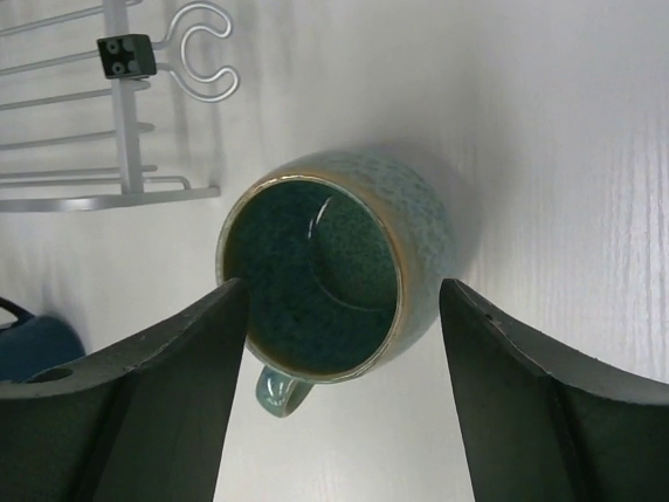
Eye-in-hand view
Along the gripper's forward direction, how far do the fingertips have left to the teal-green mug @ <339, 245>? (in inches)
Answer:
Roughly 3.3in.
